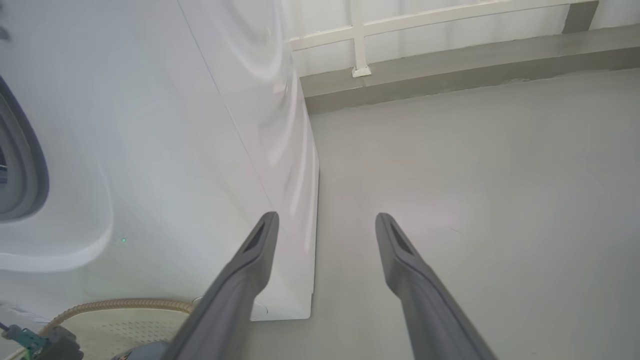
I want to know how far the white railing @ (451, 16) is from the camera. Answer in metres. 0.880 m
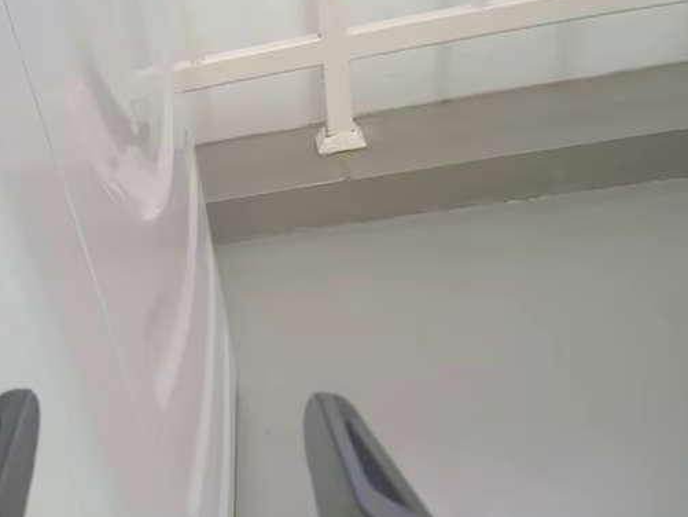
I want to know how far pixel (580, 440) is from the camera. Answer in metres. 0.685 m
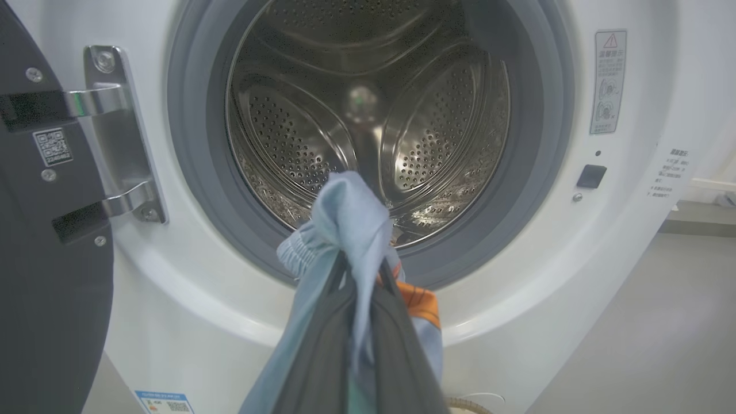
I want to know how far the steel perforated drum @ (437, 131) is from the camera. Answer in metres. 0.588 m
